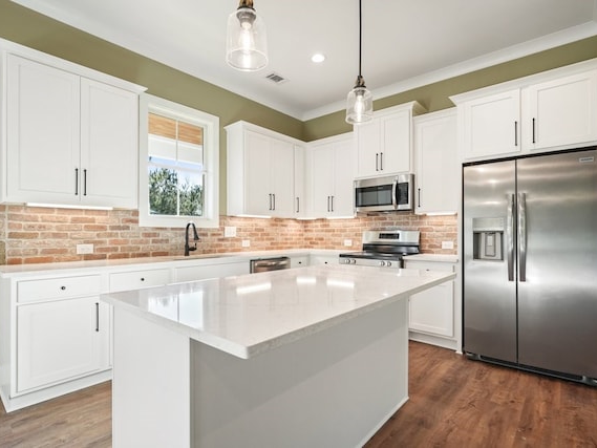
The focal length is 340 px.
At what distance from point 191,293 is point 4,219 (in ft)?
6.84

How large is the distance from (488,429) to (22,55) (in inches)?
155

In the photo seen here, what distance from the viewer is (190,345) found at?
102cm

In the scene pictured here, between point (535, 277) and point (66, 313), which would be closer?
point (66, 313)

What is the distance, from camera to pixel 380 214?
14.6 ft

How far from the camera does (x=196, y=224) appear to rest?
376 cm

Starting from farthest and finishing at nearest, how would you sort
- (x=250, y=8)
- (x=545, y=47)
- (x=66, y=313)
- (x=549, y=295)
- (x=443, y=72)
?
(x=443, y=72), (x=545, y=47), (x=549, y=295), (x=66, y=313), (x=250, y=8)

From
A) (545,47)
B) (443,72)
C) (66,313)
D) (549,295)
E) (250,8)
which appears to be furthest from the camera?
(443,72)

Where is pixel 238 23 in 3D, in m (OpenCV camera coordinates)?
(-0.27, -0.89, 1.49)

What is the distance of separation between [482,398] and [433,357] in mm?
803

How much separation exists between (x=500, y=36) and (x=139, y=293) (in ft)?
12.4

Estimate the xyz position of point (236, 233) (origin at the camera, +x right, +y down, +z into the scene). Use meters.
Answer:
(-0.79, 0.12, 4.25)

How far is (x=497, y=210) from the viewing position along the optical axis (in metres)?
3.02

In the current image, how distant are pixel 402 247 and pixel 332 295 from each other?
295cm

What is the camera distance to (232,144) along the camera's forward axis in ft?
13.4

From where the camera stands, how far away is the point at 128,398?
1.34 meters

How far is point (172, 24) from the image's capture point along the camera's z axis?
2.99 metres

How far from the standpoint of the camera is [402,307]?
2281 millimetres

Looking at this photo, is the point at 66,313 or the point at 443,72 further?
the point at 443,72

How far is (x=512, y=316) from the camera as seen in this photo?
116 inches

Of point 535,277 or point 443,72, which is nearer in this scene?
point 535,277

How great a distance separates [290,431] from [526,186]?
2719 millimetres

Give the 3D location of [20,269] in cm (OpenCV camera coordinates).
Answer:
(-190, 31, 225)
